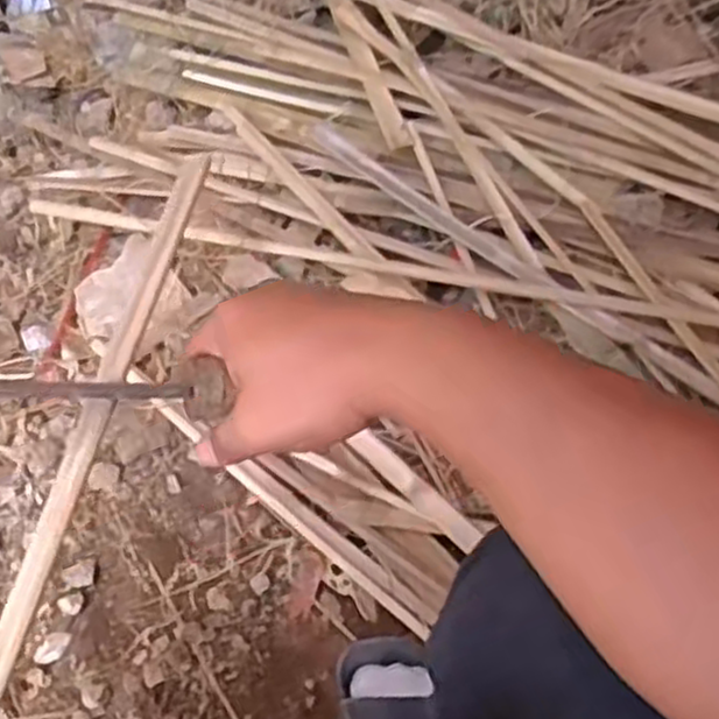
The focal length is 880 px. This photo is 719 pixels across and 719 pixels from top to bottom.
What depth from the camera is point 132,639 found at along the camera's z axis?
30.01 inches

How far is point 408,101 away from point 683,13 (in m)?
0.379

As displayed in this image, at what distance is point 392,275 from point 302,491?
234mm

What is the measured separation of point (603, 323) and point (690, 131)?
0.259 metres

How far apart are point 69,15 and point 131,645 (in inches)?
30.00

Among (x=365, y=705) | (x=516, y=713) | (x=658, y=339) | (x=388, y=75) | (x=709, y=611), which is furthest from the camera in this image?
(x=388, y=75)

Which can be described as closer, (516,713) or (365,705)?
(516,713)

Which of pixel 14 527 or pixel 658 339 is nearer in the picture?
pixel 14 527

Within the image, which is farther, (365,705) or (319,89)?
(319,89)

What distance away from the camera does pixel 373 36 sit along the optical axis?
3.281 ft

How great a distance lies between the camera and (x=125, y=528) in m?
0.808

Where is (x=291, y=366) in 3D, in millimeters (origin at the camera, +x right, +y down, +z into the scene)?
(-30, 3, 387)

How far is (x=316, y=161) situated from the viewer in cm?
93.4

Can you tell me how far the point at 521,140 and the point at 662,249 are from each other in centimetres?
18.3

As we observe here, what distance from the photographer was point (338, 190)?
3.041 ft

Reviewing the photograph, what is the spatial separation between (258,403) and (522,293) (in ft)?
1.764

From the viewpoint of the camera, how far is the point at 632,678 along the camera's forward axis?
33.0 cm

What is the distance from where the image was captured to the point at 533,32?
41.37 inches

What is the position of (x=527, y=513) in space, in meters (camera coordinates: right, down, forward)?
(0.063, 0.058, 0.337)

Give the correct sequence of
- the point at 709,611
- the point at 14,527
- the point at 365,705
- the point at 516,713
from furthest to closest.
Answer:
1. the point at 14,527
2. the point at 365,705
3. the point at 516,713
4. the point at 709,611

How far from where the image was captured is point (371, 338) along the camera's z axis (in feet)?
1.241

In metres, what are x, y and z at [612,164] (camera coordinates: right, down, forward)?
(0.260, -0.201, 0.954)

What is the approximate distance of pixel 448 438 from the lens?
0.353 meters
